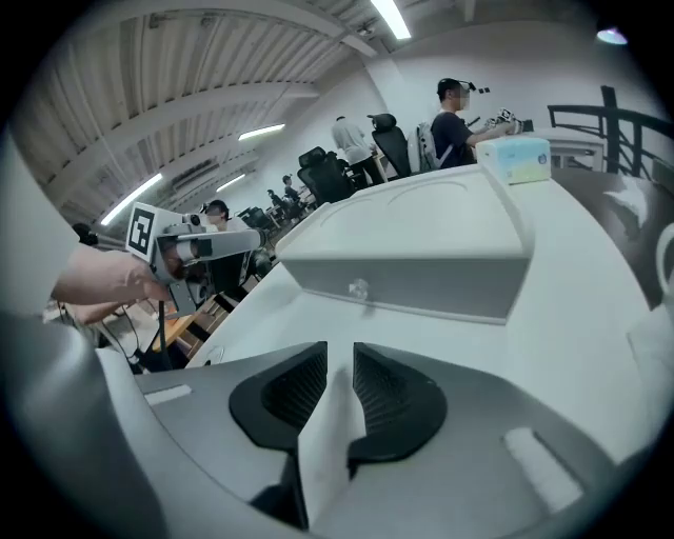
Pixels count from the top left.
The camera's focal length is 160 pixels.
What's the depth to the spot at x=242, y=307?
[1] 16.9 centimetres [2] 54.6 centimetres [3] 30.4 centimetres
[3] 30.4 centimetres
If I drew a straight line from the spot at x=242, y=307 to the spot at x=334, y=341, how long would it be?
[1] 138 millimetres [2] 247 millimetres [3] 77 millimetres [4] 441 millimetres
[2] 247 millimetres
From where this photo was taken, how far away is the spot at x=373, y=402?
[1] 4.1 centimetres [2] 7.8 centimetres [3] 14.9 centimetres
[2] 7.8 centimetres
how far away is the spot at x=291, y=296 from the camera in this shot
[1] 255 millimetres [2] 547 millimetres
[1] 255 millimetres
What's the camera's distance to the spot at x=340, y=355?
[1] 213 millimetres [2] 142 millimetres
[2] 142 millimetres
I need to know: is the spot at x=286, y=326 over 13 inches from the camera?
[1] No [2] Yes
[1] No
